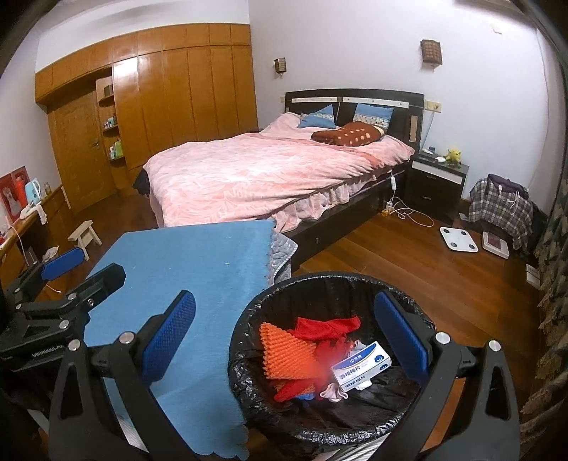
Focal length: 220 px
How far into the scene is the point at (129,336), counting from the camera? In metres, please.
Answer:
0.066 metres
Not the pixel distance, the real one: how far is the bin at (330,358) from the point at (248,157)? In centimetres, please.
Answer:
123.1 centimetres
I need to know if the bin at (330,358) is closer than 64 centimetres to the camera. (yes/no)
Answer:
yes
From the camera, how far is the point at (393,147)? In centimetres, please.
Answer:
154.0 centimetres
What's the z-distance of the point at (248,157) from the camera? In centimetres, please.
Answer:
131.1 centimetres
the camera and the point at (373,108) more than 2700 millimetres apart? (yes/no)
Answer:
no
